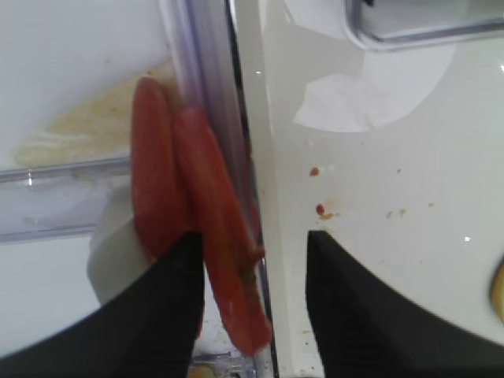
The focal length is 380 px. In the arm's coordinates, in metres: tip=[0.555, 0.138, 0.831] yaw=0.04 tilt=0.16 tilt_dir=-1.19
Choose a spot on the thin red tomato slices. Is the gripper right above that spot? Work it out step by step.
Thin red tomato slices: pixel (222, 228)
Going straight down, the gripper lands at: (256, 259)
Error right in the image ~ -0.010 m
Error up in the image ~ 0.015 m
Image right, in the arm's axes = (cos(yaw), sin(yaw)) = (cos(0.04), sin(0.04)) = (0.999, 0.040)
Image up, in the arm's axes = (-sin(yaw), cos(yaw)) = (-0.040, 0.999)
Move = error right * image right + error up * image up = -0.010 * (0.999, 0.040) + 0.015 * (-0.040, 0.999) = (-0.011, 0.015) m
Goal = tip + move = (0.555, 0.138) + (-0.011, 0.015) = (0.544, 0.153) m
Length of the move = sqrt((-0.011)**2 + 0.015**2) = 0.019 m
Lined up (within 0.02 m)? 0.019 < 0.02, so yes
